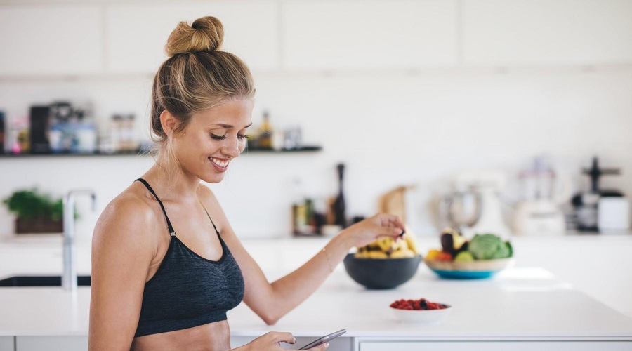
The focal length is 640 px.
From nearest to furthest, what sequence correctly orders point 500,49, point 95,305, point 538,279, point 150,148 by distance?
point 95,305
point 150,148
point 538,279
point 500,49

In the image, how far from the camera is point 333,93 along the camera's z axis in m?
4.41

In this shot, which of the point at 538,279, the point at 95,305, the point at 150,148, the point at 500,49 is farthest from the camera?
the point at 500,49

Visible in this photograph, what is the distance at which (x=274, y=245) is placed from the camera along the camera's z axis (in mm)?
3885

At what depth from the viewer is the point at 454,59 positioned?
13.1ft

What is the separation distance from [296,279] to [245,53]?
248 cm

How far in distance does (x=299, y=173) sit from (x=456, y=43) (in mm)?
1344

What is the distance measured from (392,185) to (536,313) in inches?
104

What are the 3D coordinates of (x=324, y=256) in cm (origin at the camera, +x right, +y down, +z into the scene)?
(2, 24, 190)

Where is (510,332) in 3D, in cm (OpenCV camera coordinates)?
(47, 38, 156)

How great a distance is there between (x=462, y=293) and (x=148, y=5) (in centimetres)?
291

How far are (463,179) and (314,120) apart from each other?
3.54ft

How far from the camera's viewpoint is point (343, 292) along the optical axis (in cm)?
216

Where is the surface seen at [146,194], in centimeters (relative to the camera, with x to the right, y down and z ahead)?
(-38, 4, 143)

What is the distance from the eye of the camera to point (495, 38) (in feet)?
13.1

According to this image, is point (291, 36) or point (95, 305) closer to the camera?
point (95, 305)

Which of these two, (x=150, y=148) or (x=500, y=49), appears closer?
(x=150, y=148)

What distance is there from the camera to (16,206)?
14.0ft

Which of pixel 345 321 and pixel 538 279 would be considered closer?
pixel 345 321

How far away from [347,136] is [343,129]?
6cm

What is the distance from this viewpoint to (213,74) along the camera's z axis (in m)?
1.46

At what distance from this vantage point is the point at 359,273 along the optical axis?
215 cm

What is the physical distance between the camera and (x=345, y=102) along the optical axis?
4.41 metres
